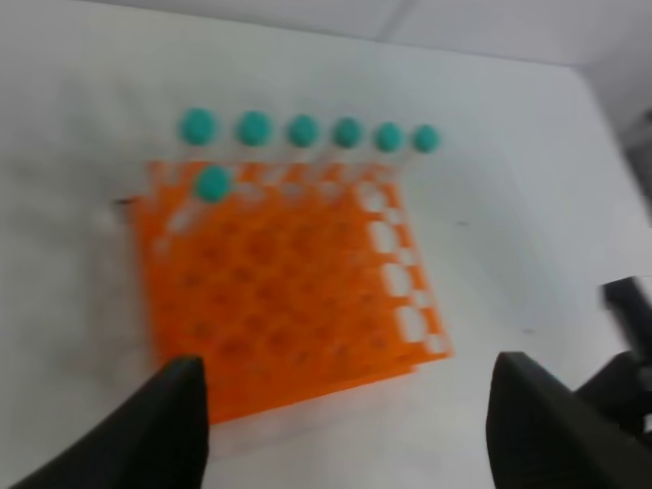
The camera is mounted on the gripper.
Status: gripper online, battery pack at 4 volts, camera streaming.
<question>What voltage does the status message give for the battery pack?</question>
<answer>The battery pack is at 4 volts.</answer>
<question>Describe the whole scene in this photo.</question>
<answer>A bright orange block with rows of holes or dimples sits on a pale surface, with a row of round teal pieces along its far side and one more teal piece nearer its upper left. Dark, blurry shapes, likely parts of the gripper, intrude at the bottom and right edges. The whole image is soft and out of focus.</answer>
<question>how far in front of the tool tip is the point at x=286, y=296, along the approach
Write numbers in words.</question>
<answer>Twenty-nine centimetres.</answer>
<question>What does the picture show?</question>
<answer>It shows a blurry view of an orange, hole-patterned block with round teal pieces on a pale surface.</answer>
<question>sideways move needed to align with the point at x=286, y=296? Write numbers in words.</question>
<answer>Left three centimetres.</answer>
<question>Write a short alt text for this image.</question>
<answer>Orange block with teal round pieces on a pale tabletop.</answer>
